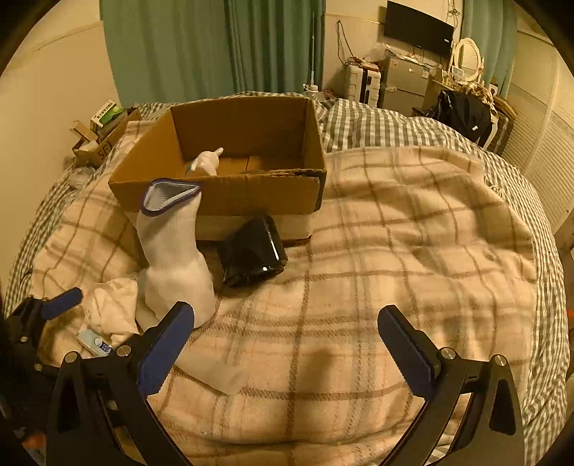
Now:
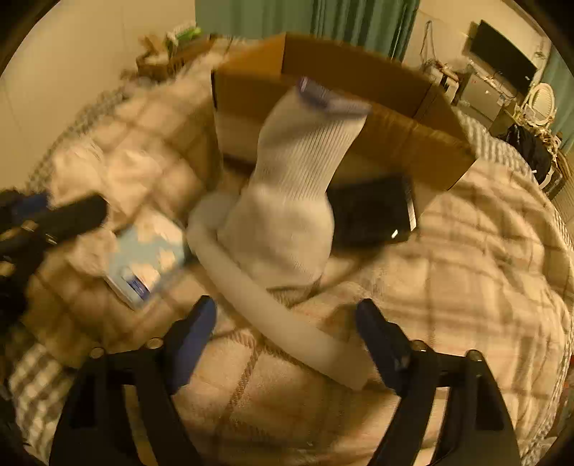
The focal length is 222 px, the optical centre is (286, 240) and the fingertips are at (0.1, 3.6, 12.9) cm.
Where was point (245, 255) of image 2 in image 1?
[160, 313]
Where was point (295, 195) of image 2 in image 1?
[167, 269]
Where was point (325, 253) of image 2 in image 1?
[207, 300]
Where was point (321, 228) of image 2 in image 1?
[191, 285]
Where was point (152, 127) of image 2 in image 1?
[91, 224]
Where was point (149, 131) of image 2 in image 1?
[90, 228]
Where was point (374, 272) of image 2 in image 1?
[244, 304]
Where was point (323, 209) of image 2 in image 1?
[190, 272]
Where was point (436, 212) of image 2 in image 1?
[329, 225]
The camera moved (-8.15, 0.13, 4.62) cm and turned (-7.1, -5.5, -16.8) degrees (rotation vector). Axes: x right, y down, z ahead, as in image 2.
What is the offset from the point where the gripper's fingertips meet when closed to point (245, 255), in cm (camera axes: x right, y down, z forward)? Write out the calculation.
Same point in image 1: (160, 313)
Lens distortion: too large to triangulate
Depth by eye ≈ 13.2 cm
Right of the camera = (x - centre x) * depth / focal length = (245 - 286) * 13.2 / 222 = -2.4 cm
Down from the camera = (y - centre y) * depth / focal length = (255 - 240) * 13.2 / 222 = 0.9 cm
From the fingertips = (right, down, depth) - fingertips = (-2.4, 0.9, 13.2) - (0.1, 3.6, 12.9) = (-2.5, -2.7, 0.3) cm
Between the fingers? no
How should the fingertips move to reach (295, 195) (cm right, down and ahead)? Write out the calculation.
Same point in image 1: (167, 269)
Lens distortion: too large to triangulate
Depth by eye ≈ 11.6 cm
Right of the camera = (x - centre x) * depth / focal length = (295 - 286) * 11.6 / 222 = 0.5 cm
Down from the camera = (y - centre y) * depth / focal length = (195 - 240) * 11.6 / 222 = -2.4 cm
From the fingertips = (right, down, depth) - fingertips = (0.5, -2.4, 11.6) - (0.1, 3.6, 12.9) = (0.4, -6.0, -1.3) cm
Between the fingers? no
